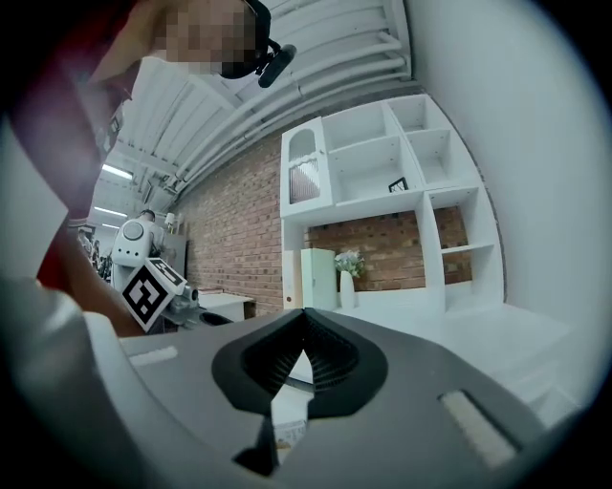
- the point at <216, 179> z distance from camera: 185 centimeters
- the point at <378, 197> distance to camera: 58 centimeters
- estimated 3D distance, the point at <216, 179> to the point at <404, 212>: 233 centimeters
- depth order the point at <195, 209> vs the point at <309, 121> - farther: the point at <195, 209>
